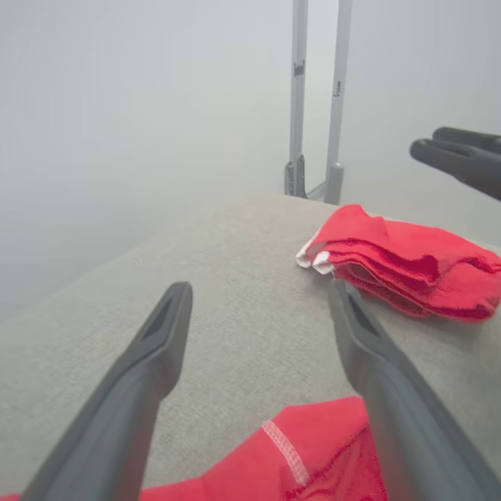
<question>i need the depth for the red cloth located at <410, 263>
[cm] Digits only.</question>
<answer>26.9</answer>
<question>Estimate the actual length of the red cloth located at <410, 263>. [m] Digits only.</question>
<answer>0.167</answer>
